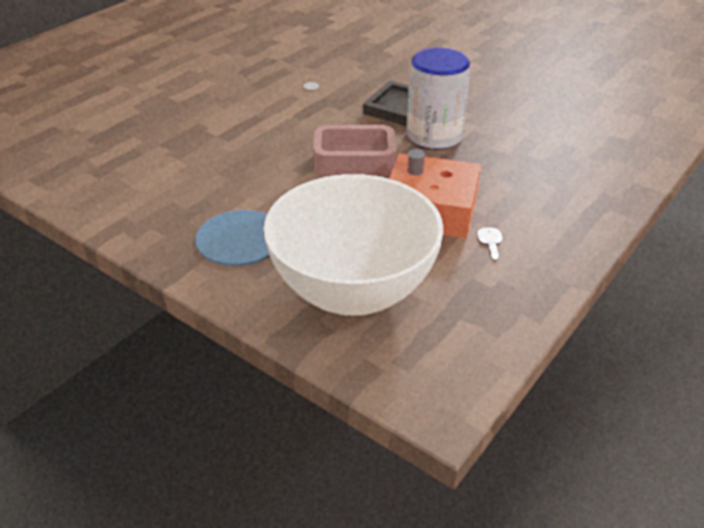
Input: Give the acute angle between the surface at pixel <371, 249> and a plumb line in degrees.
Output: 43
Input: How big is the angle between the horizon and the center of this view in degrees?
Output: 40
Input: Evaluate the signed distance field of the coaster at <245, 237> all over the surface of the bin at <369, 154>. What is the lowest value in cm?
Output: 10
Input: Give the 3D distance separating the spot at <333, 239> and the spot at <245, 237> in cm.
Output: 11
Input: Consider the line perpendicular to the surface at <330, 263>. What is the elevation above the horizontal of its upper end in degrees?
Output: 48
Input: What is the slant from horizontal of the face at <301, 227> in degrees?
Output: 63
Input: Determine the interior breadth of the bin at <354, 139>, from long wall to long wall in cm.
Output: 5
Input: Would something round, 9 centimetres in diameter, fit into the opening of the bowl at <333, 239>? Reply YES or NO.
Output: YES.
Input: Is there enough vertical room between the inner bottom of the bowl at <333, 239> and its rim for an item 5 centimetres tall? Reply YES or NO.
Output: YES.
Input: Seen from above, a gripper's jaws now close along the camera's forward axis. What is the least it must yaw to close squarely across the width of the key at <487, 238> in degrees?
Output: 89
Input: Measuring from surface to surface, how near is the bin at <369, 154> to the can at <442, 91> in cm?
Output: 3
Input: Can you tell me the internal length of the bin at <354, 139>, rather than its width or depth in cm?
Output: 8
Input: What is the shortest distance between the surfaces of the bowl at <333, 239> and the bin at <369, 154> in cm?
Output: 13
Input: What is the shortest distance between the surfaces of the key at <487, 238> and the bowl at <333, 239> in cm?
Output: 10
